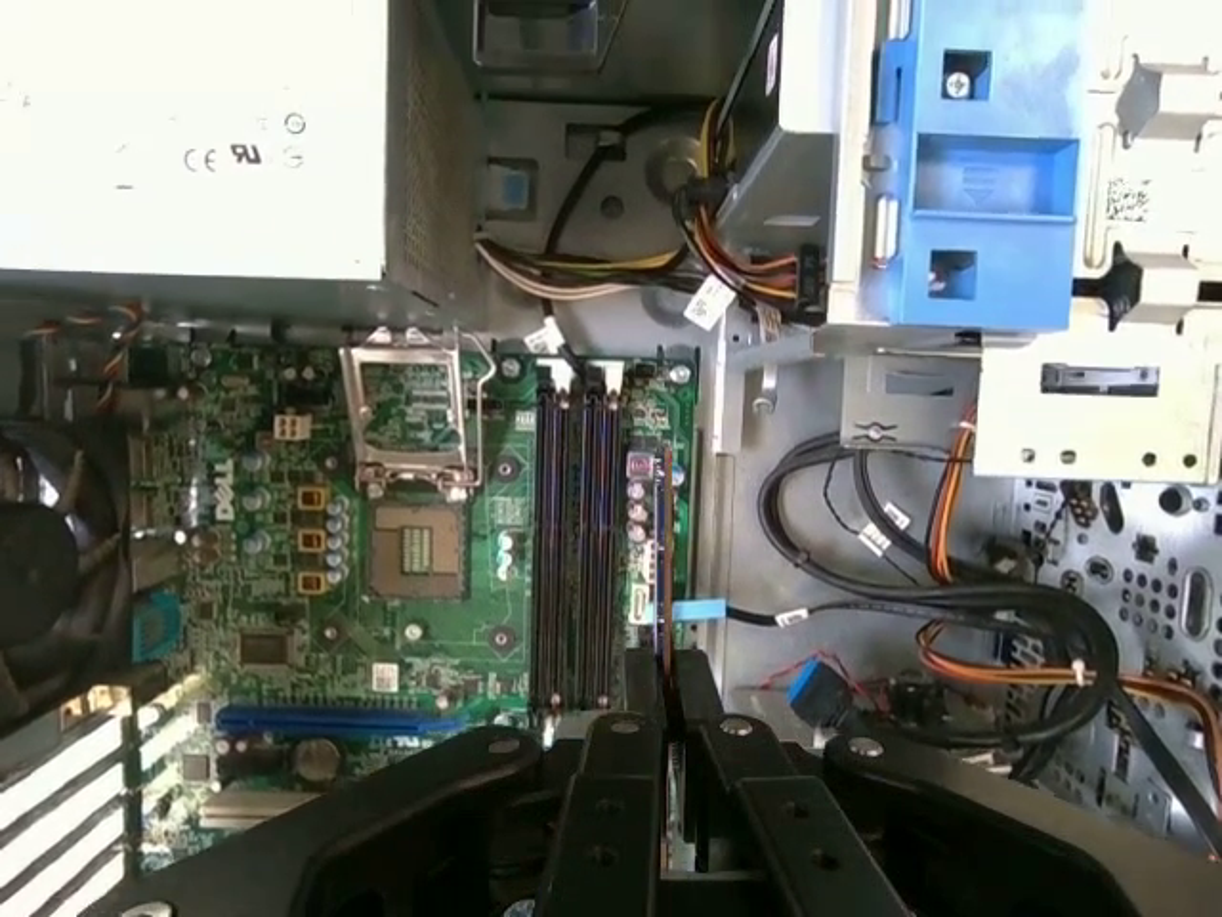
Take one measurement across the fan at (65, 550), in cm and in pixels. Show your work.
Actual span ~ 9.1 cm
Endpoints: (65, 425), (65, 700)
Span in the image = 700 - 425 = 275 px
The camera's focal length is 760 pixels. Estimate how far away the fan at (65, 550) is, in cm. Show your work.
Depth = focal length * actual span / span in the image = 760 * 9.1 / 275 = 25.1 cm
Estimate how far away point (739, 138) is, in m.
0.238
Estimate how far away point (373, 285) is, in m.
0.189
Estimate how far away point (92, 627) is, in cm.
25.9
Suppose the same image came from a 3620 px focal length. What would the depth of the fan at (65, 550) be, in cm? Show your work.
Depth = focal length * actual span / span in the image = 3620 * 9.1 / 275 = 119.8 cm
